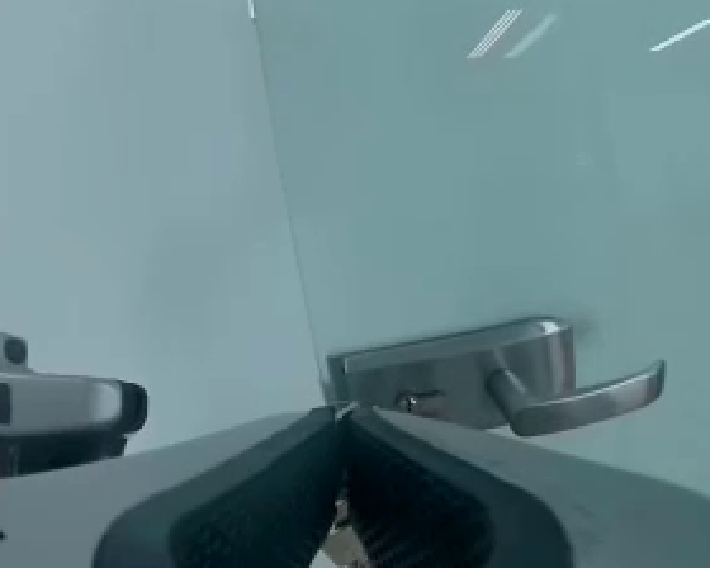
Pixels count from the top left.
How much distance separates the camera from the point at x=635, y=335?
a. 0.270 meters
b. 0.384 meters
a.

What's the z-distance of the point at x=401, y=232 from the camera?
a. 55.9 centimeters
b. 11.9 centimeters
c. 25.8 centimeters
c.

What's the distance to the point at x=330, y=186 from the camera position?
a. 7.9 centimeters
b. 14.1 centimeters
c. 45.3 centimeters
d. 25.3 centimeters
d.

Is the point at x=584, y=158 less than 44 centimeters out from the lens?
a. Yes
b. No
a.

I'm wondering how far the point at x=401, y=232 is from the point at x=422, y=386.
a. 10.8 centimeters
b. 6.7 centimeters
a.

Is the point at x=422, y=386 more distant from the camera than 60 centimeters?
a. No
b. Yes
a.

